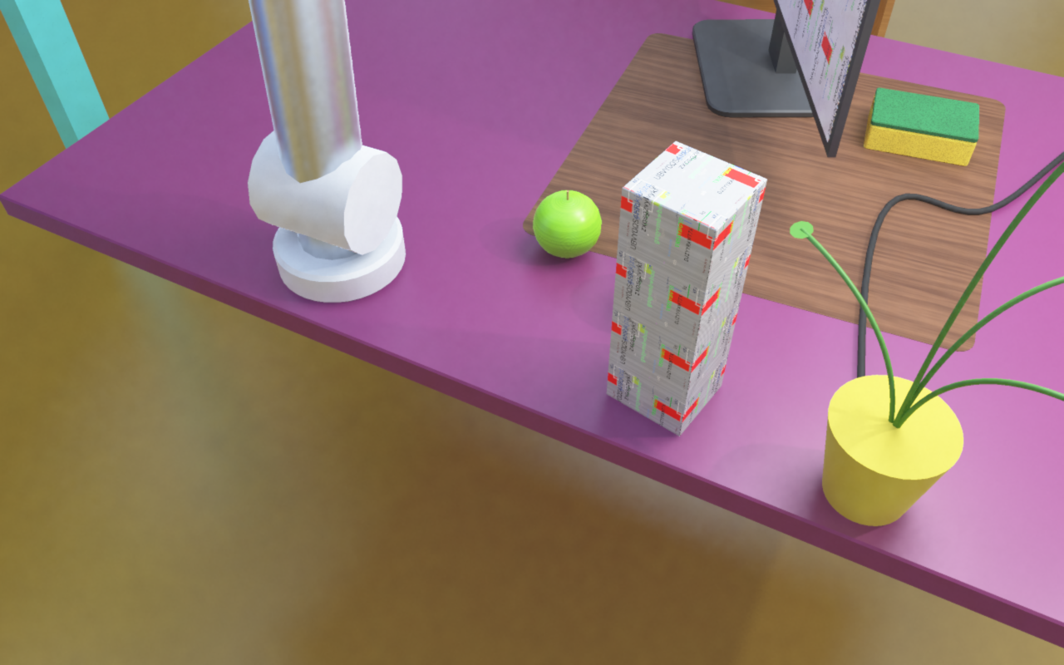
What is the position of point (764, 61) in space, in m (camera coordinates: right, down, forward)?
(0.292, -0.340, 1.133)

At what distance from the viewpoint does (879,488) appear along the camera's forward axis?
64.0cm

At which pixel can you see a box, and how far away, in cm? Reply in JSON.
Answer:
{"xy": [679, 282], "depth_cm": 63.9}

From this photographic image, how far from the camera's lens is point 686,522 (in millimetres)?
1431

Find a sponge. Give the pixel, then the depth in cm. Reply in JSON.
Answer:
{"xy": [923, 126], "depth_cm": 98.5}

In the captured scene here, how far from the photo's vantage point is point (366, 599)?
1348 mm

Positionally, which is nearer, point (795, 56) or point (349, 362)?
point (795, 56)

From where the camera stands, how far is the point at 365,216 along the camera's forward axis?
81.6cm

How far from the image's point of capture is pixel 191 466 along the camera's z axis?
1.51m

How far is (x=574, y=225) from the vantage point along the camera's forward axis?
85.9 centimetres

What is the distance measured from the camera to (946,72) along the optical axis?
1129 millimetres

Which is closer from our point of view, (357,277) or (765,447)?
(765,447)

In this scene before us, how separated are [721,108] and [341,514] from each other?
2.825 feet

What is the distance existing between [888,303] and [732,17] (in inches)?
21.86

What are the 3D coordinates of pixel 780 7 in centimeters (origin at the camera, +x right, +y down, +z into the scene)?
(29.1, -38.1, 105.5)

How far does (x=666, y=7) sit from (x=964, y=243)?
0.56 m

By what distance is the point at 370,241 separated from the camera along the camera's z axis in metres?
0.84

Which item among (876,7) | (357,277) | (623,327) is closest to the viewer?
(623,327)

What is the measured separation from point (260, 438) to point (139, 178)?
0.66 meters
